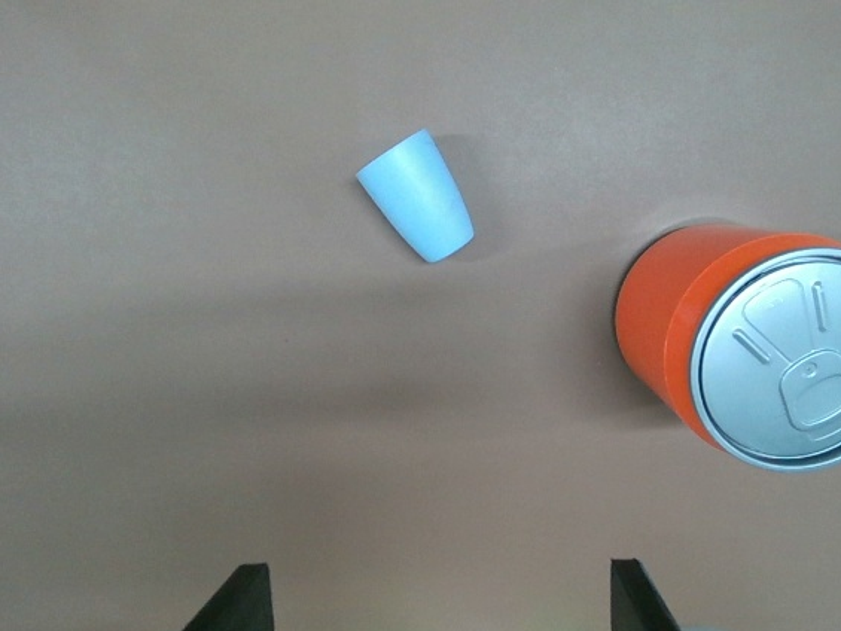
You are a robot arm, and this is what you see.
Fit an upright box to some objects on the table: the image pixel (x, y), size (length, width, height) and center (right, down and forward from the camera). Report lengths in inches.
light blue cup: [411, 183]; [4.0, 2.8, 2.7]; [0.2, -4.1, 21.5] in

